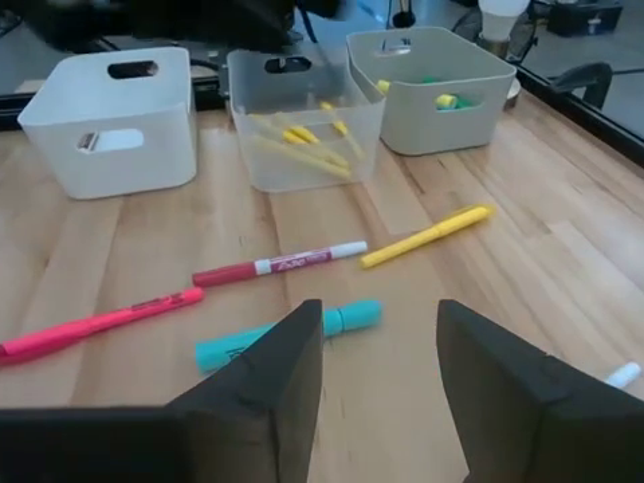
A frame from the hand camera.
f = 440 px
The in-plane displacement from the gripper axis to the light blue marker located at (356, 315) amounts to 0.2cm to the left and 8.8cm down.
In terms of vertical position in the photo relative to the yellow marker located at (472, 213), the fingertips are further down.
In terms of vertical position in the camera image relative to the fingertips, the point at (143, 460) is further down.
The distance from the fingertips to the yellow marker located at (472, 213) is 28.6cm.
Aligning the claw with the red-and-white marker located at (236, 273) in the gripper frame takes 9.0cm to the left and 7.8cm down.
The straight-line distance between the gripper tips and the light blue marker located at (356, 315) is 17.8cm.
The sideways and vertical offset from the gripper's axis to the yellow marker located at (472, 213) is 10.0cm to the right and 5.1cm down.
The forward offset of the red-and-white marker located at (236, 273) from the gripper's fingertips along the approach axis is 20.1cm.
